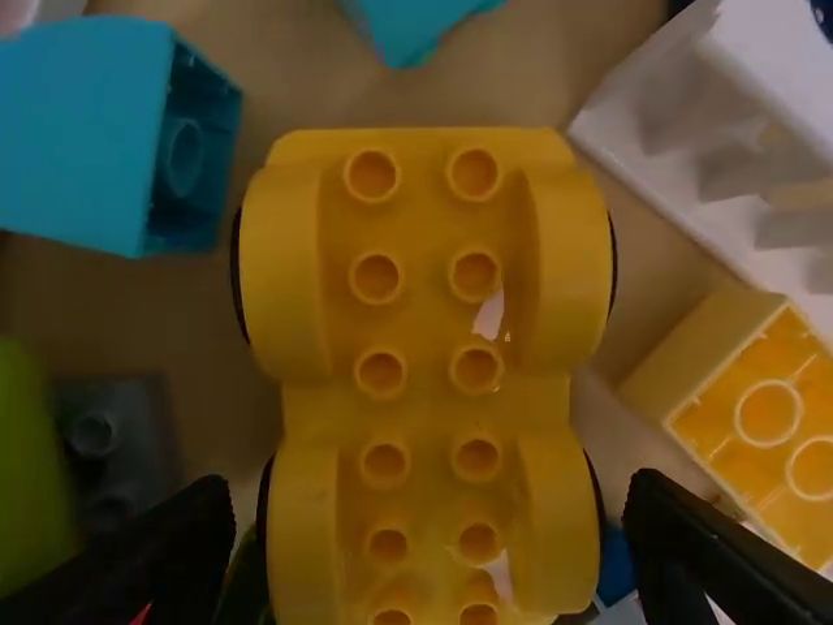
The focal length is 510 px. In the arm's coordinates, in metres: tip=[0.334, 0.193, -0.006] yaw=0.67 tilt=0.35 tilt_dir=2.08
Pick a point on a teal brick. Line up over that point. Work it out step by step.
Teal brick: at (77, 138)
Going straight down, the gripper lands at: (430, 502)
Offset right in the image ~ -0.049 m
Offset up in the image ~ 0.062 m
Image right, in the arm's axes = (cos(yaw), sin(yaw)) = (cos(0.67), sin(0.67)) = (0.784, 0.621)
Image up, in the arm's axes = (-sin(yaw), cos(yaw)) = (-0.621, 0.784)
Move = offset right * image right + offset up * image up = -0.049 * (0.784, 0.621) + 0.062 * (-0.621, 0.784) = (-0.077, 0.018) m
New position = tip + move = (0.334, 0.193) + (-0.077, 0.018) = (0.257, 0.211) m
Distance to move = sqrt((-0.077)**2 + 0.018**2) = 0.079 m
Lined up before moving (within 0.02 m)? 0.079 >= 0.02, so no
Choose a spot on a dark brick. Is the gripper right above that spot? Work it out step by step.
Dark brick: at (117, 449)
Going straight down, the gripper lands at: (430, 502)
Offset right in the image ~ -0.061 m
Offset up in the image ~ 0.009 m
Image right, in the arm's axes = (cos(yaw), sin(yaw)) = (cos(0.67), sin(0.67)) = (0.784, 0.621)
Image up, in the arm's axes = (-sin(yaw), cos(yaw)) = (-0.621, 0.784)
Move = offset right * image right + offset up * image up = -0.061 * (0.784, 0.621) + 0.009 * (-0.621, 0.784) = (-0.053, -0.031) m
New position = tip + move = (0.334, 0.193) + (-0.053, -0.031) = (0.281, 0.162) m
Distance to move = sqrt((-0.053)**2 + (-0.031)**2) = 0.061 m
Lined up (within 0.02 m)? 0.061 >= 0.02, so no
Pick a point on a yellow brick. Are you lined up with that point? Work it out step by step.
Yellow brick: at (768, 409)
Going straight down, the gripper lands at: (430, 502)
Offset right in the image ~ 0.066 m
Offset up in the image ~ 0.015 m
Image right, in the arm's axes = (cos(yaw), sin(yaw)) = (cos(0.67), sin(0.67)) = (0.784, 0.621)
Image up, in the arm's axes = (-sin(yaw), cos(yaw)) = (-0.621, 0.784)
Move = offset right * image right + offset up * image up = 0.066 * (0.784, 0.621) + 0.015 * (-0.621, 0.784) = (0.042, 0.053) m
New position = tip + move = (0.334, 0.193) + (0.042, 0.053) = (0.376, 0.246) m
Distance to move = sqrt(0.042**2 + 0.053**2) = 0.068 m
Lined up (within 0.02 m)? 0.068 >= 0.02, so no
